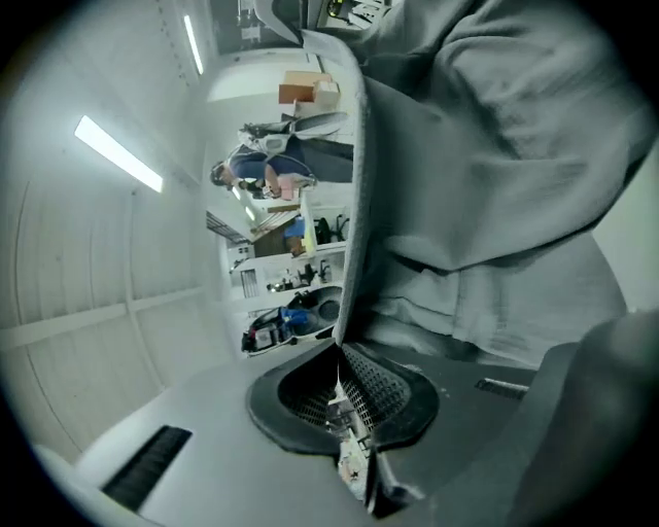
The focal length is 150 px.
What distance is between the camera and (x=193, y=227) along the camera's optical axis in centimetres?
199.7

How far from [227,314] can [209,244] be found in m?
1.38

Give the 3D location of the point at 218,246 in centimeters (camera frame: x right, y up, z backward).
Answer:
(-223.9, 31.1, -260.7)

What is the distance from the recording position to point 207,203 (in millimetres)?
2367

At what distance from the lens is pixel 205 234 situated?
235.4 cm

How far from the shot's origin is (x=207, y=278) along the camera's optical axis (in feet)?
7.72

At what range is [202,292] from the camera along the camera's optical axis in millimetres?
2078

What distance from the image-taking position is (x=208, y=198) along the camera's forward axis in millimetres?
2372

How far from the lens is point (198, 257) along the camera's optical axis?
6.979 ft

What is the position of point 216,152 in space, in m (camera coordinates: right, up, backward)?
(-2.459, 2.300, -2.388)

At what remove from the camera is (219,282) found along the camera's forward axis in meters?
2.56

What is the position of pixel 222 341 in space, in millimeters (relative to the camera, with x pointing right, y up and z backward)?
(-2152, -1525, -2442)

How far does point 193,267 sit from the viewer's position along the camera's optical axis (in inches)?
77.79
